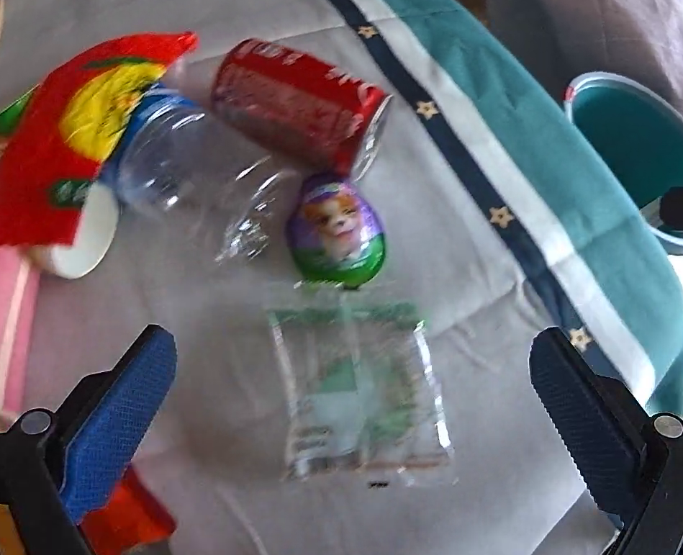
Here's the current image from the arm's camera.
Out of the surface at column 199, row 354 and the surface at column 230, row 17, closest to the camera is the surface at column 199, row 354.
Along the camera's viewing axis, the surface at column 680, row 76 is 39.7 cm out.
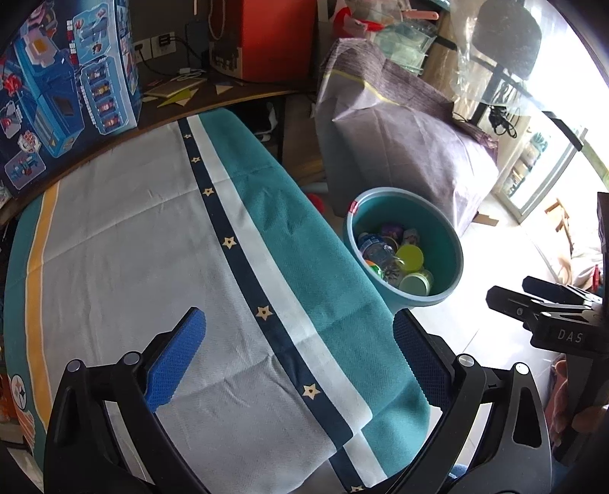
Out of the surface at column 187, row 424 and the surface at column 465, row 193, closest to the camera is the surface at column 187, row 424.
Along the camera's viewing axis, the surface at column 338, row 195 is 62.3 cm out.
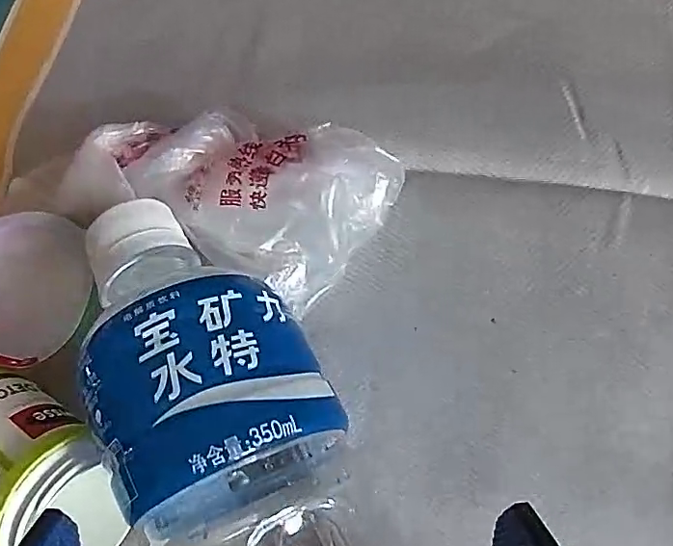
Out of the surface at column 394, row 123 and the surface at column 426, row 373, closest to the camera is the surface at column 426, row 373.
Along the camera's viewing axis, the surface at column 394, row 50 is 21.4 cm out.
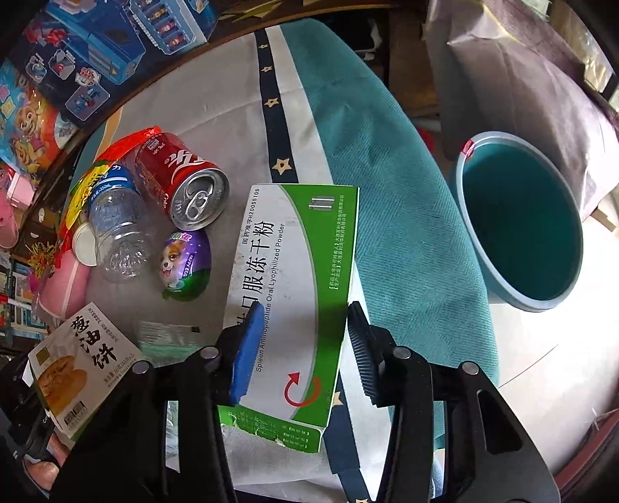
Out of the surface at column 390, row 158 and the surface at column 389, row 403, closest to the camera is the surface at column 389, row 403.
Along the camera's viewing axis, the surface at column 349, row 377 is 13.9 cm out.
